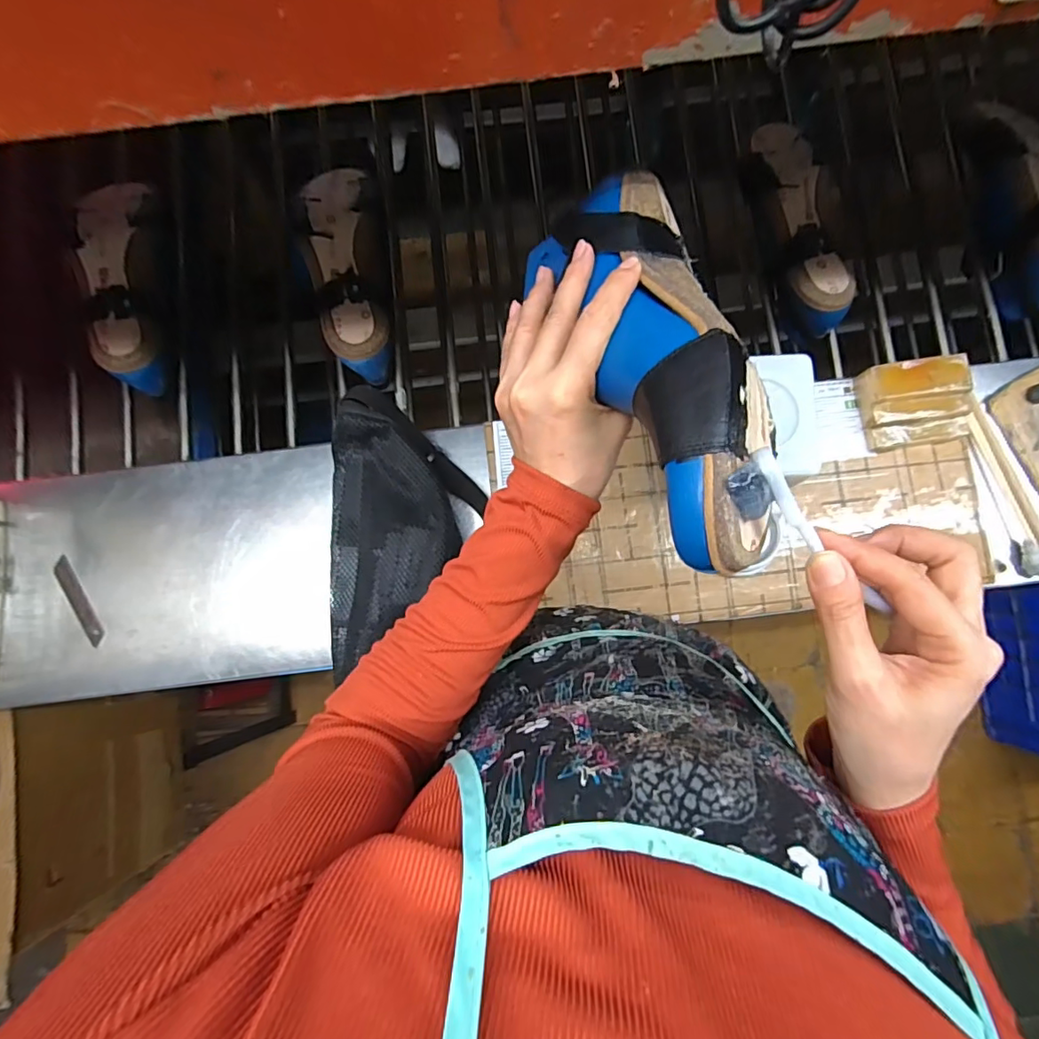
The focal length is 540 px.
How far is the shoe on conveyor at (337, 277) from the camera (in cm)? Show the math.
Edge pixels: (341, 166), (363, 382)
True span ≈ 24.6 cm
Span in pixels = √((363 − 341)² + (382 − 166)²) = 217 px
Distance from the camera = focal length × true span ÷ span in pixels = 540 × 24.6 ÷ 217 = 61.2 cm
